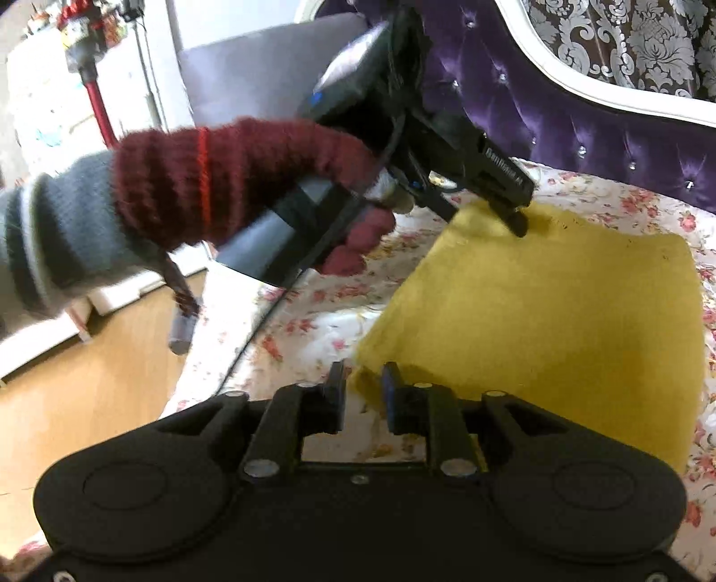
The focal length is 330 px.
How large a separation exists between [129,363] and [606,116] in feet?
4.13

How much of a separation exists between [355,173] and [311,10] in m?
0.67

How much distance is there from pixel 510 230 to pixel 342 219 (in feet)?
0.43

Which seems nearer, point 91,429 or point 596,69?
point 596,69

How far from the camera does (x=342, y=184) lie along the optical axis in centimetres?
15.7

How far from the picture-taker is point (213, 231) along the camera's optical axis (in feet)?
0.52

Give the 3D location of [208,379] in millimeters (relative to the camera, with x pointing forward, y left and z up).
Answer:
(349, 178, -101)

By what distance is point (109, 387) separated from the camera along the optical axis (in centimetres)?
74.3

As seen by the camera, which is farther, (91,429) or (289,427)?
(91,429)

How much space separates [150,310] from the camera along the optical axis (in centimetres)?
102.2

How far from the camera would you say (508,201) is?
18.8 centimetres

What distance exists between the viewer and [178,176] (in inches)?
5.48

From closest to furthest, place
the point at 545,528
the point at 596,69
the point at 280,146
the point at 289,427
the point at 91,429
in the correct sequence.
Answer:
the point at 545,528
the point at 289,427
the point at 280,146
the point at 596,69
the point at 91,429

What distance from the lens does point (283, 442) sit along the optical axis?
2.52 inches

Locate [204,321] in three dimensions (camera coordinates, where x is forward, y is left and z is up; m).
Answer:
(0.422, 0.217, -0.039)

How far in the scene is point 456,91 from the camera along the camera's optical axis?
0.51 m

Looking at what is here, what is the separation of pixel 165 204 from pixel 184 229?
0.02 metres

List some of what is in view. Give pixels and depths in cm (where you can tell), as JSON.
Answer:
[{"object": "grey cushion", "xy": [251, 76], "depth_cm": 42.1}, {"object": "maroon knitted glove", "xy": [215, 179], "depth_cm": 14.3}, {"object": "yellow fuzzy cloth", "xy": [559, 322]}, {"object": "wooden floor", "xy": [103, 381], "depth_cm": 77.0}, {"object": "purple tufted headboard", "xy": [559, 102], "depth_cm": 40.1}, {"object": "floral bedsheet", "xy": [313, 331], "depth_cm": 23.4}]
